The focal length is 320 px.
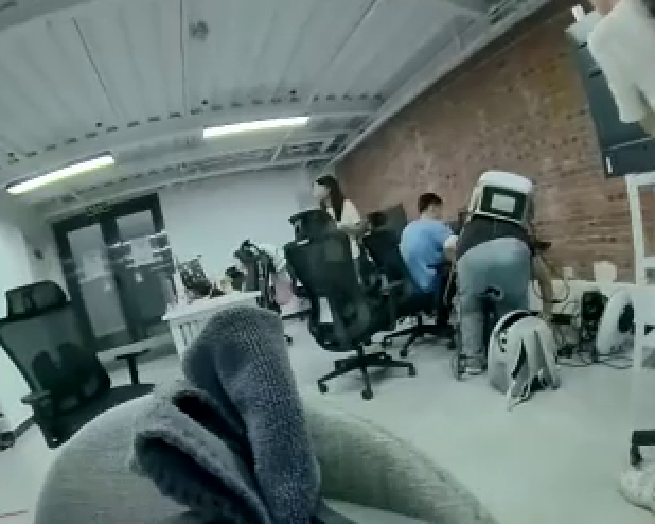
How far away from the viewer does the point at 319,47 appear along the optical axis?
9.820 ft

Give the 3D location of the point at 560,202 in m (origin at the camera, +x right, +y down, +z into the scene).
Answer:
(1.826, -0.543, 2.371)

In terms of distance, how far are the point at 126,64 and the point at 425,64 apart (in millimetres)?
2877

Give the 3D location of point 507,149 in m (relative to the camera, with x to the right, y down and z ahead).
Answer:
(1.562, -1.029, 2.738)

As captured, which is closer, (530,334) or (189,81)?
(530,334)

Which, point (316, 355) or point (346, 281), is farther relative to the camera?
point (316, 355)

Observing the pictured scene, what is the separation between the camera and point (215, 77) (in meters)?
3.00

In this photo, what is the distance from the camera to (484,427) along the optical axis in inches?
48.96

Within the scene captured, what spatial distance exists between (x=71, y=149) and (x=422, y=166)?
3889mm

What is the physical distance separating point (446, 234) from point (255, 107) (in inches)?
104.19

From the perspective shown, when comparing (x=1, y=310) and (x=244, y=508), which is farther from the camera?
(x=1, y=310)

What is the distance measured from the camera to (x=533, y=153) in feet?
8.28

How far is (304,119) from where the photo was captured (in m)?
3.70

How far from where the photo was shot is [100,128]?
299.5cm

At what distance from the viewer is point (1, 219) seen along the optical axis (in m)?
2.71

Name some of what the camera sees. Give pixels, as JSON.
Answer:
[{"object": "cloth", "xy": [246, 446]}]

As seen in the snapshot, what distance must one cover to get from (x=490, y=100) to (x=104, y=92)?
11.148ft

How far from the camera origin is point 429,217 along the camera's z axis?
104.51 inches
